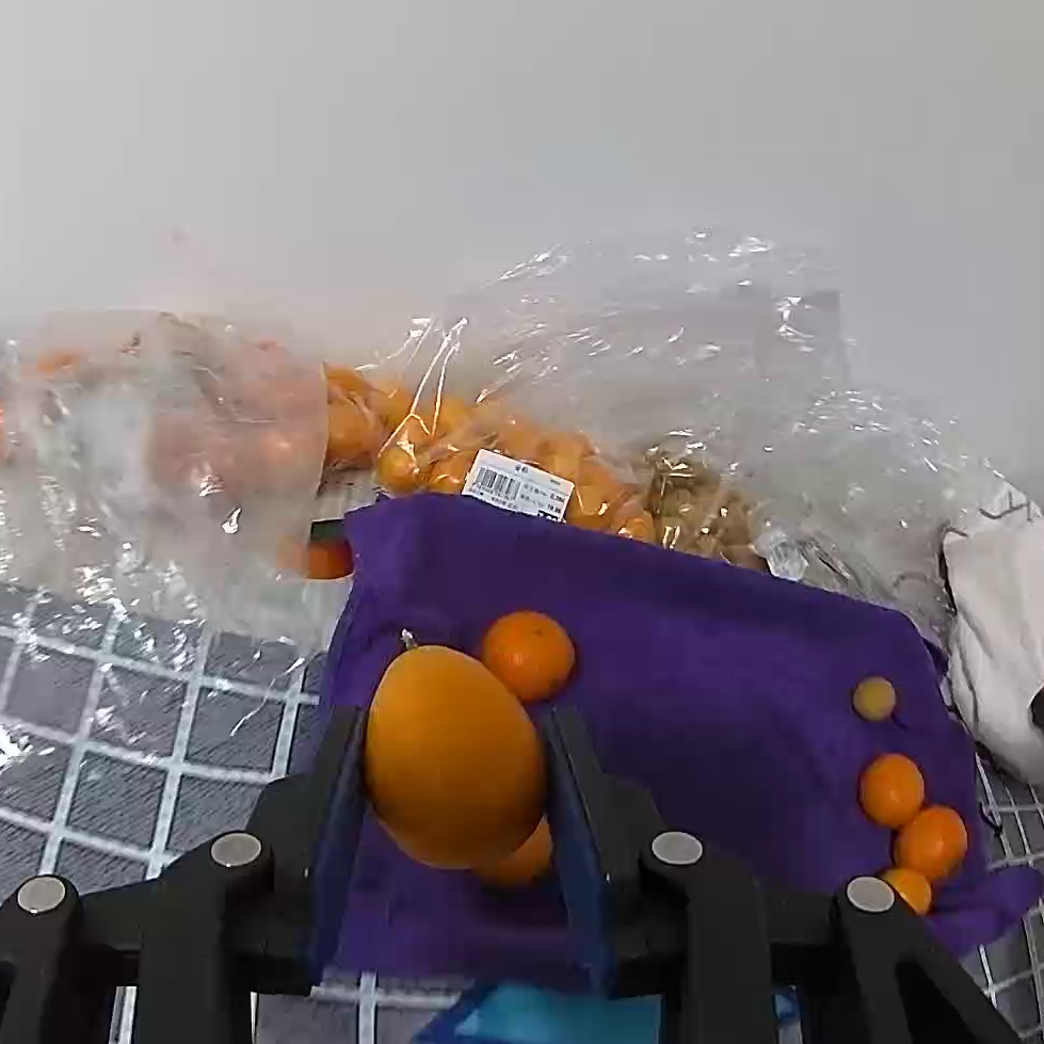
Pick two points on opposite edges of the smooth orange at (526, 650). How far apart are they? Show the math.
Real size: about 4.1 cm
Opposite edges: (496, 621), (563, 685)
Size in pixels = sqrt((563 - 496)^2 + (685 - 621)^2) = 93 px
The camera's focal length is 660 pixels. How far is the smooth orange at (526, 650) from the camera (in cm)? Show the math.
Distance from the camera = focal length * real size / size in pixels = 660 * 4.1 / 93 = 29.1 cm
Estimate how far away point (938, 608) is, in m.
0.41
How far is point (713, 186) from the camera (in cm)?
33.3
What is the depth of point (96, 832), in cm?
20.7
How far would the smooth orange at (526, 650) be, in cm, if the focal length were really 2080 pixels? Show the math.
Distance from the camera = focal length * real size / size in pixels = 2080 * 4.1 / 93 = 91.7 cm
